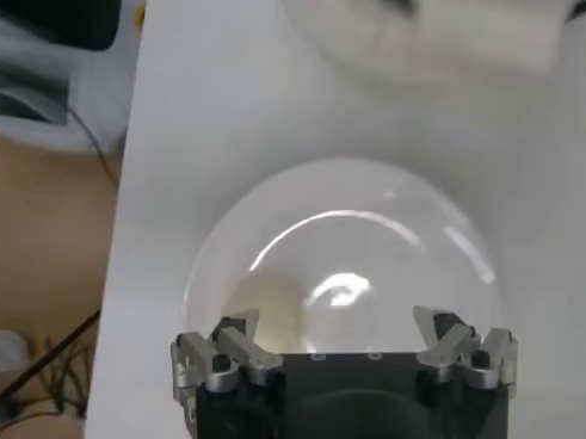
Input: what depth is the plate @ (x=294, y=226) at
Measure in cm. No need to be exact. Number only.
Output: 38
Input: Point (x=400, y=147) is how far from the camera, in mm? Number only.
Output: 393
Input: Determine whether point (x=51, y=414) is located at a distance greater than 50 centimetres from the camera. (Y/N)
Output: Y.
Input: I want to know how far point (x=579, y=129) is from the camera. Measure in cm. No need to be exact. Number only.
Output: 40
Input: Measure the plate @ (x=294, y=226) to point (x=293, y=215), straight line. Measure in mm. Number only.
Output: 11
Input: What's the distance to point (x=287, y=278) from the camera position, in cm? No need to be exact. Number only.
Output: 39
